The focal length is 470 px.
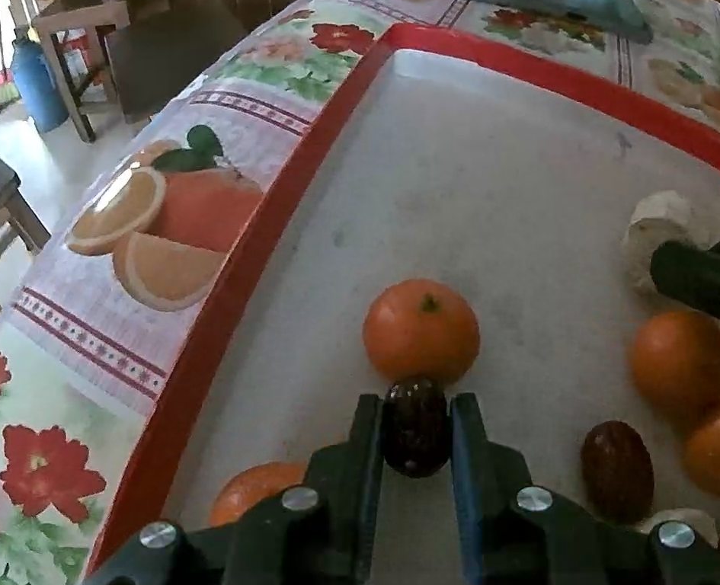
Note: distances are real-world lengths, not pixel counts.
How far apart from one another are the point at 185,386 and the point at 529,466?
4.02 inches

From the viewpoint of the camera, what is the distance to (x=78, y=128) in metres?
1.205

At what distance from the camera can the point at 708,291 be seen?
0.359ft

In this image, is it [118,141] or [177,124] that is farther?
[118,141]

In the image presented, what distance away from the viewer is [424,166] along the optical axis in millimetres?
186

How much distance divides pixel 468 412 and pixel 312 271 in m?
0.079

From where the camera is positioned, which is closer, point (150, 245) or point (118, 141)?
point (150, 245)

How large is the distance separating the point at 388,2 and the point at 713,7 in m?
0.400

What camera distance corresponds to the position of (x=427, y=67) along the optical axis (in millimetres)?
211

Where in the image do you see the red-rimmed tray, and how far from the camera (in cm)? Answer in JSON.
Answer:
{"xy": [299, 188], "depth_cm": 16.0}

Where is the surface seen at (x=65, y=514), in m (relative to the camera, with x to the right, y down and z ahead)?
(-0.095, 0.069, 0.115)

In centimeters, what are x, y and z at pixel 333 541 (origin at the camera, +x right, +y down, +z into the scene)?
(-0.5, 4.0, 6.8)

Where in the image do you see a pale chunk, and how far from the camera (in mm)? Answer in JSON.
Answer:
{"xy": [658, 227], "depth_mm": 135}

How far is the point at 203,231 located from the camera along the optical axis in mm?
164

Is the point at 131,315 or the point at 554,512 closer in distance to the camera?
the point at 554,512

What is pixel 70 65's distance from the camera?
118.8 centimetres

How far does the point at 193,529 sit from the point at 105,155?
1395 mm

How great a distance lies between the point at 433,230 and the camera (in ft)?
0.560

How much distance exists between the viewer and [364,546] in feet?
0.223

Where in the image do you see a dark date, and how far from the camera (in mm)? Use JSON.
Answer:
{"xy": [413, 427], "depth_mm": 106}
